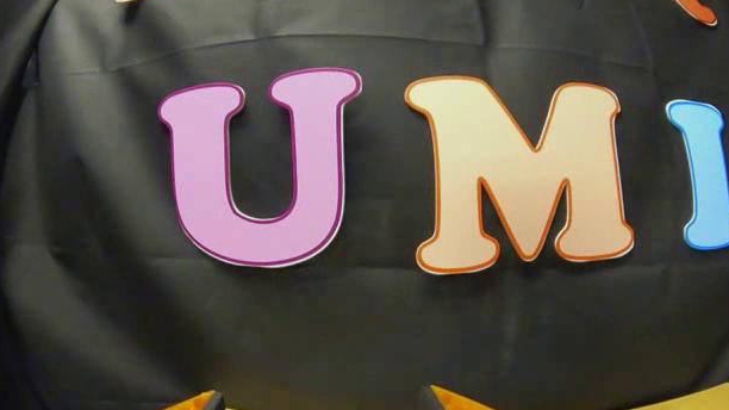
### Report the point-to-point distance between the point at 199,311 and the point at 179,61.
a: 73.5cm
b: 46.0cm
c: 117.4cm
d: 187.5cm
b

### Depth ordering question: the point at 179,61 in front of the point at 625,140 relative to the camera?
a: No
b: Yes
a

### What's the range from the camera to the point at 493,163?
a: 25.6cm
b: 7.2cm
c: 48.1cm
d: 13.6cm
c

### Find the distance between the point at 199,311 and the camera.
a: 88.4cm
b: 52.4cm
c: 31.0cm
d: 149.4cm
b

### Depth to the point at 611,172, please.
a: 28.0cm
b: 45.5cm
b

